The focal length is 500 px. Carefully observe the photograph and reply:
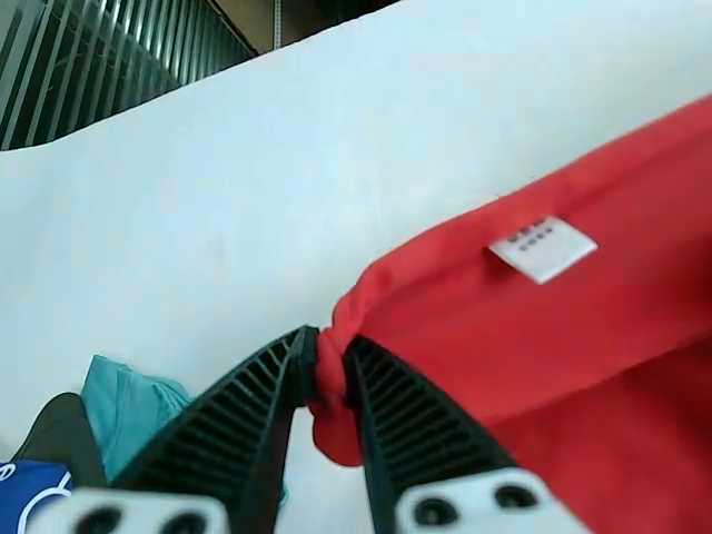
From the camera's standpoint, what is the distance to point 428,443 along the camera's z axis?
0.289ft

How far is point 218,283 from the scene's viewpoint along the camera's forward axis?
30.4cm

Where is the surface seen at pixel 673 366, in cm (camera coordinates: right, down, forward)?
(12.3, 3.9, 19.0)

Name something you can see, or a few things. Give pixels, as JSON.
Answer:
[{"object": "white label", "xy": [544, 246]}, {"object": "red shirt", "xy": [556, 368]}]

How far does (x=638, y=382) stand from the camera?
195mm

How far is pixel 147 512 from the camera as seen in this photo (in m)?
0.070

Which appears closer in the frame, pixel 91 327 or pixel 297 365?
pixel 297 365

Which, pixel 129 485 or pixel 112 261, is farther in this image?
pixel 112 261

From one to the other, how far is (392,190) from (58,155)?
28.2 cm

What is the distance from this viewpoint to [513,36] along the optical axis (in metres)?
0.293

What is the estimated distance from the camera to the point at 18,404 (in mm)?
325

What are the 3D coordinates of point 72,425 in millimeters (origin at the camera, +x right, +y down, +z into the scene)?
(-151, 91, 283)

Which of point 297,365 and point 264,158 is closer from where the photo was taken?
point 297,365

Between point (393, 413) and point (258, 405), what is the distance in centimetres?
2.6

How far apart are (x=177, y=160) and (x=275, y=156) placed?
0.261 feet

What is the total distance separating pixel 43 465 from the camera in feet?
0.870

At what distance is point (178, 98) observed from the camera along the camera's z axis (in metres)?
0.377
